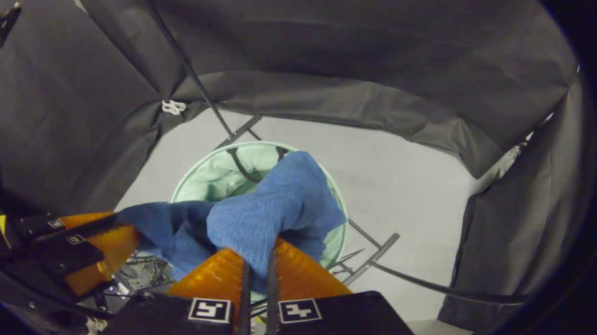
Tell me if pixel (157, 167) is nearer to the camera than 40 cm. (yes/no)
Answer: no
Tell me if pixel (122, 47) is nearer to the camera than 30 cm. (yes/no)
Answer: no
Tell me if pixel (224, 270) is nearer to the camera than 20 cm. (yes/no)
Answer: yes
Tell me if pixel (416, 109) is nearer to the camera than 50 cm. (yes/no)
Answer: no
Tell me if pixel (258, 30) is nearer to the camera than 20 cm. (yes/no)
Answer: no
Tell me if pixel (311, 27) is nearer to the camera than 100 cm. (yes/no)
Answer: yes
